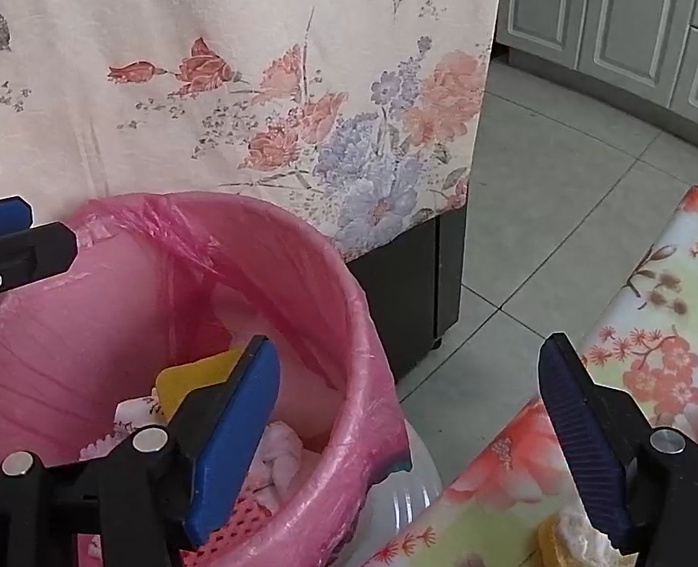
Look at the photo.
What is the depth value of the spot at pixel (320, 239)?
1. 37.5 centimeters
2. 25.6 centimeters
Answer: 2
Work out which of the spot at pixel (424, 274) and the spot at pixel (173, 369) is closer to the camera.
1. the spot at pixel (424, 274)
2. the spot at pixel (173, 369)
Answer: 2
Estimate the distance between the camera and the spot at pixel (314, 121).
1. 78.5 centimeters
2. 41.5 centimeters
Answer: 2
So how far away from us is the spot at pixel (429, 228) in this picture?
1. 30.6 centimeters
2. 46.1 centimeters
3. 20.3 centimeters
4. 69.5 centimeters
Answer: 4
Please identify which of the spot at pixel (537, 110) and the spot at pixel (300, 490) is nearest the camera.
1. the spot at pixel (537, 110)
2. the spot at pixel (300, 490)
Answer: 2
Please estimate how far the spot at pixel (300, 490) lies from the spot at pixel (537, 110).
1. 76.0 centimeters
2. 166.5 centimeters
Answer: 2
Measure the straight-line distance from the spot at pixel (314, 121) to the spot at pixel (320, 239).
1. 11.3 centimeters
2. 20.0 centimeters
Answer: 2
